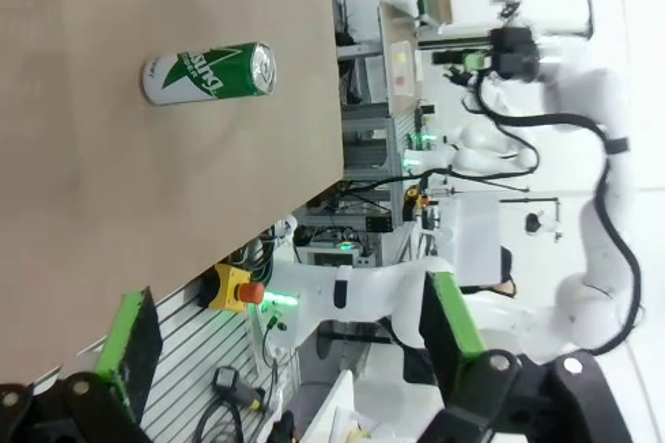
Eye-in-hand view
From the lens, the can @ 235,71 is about 44.7 centimetres away.
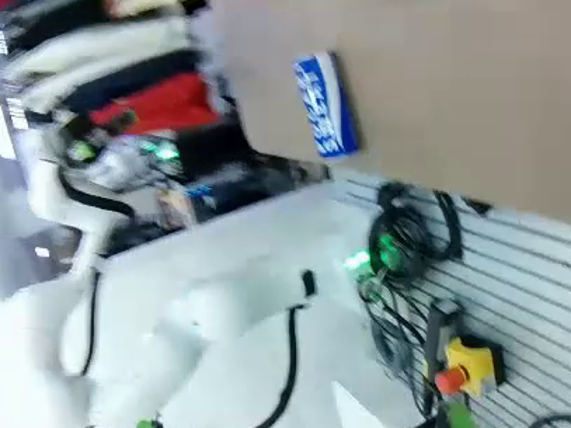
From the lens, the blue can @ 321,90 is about 58.6 centimetres away.
